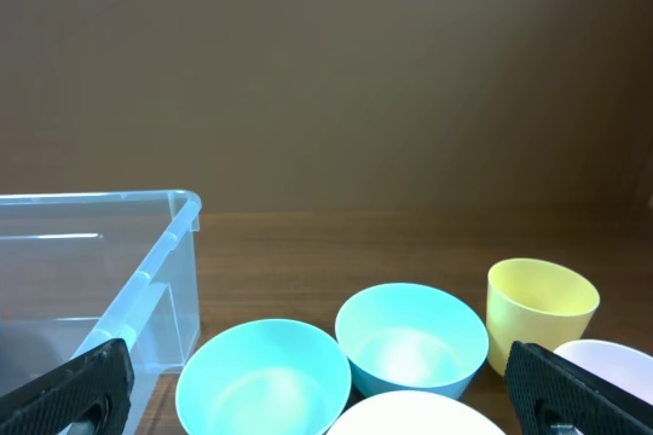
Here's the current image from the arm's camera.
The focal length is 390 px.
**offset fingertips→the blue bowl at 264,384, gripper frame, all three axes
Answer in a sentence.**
Go 2.1 inches left, 7.3 inches down and 6.3 inches forward.

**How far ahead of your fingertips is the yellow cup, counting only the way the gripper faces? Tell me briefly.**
Still 8.2 inches.

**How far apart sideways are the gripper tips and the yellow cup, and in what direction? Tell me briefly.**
Approximately 7.3 inches right.

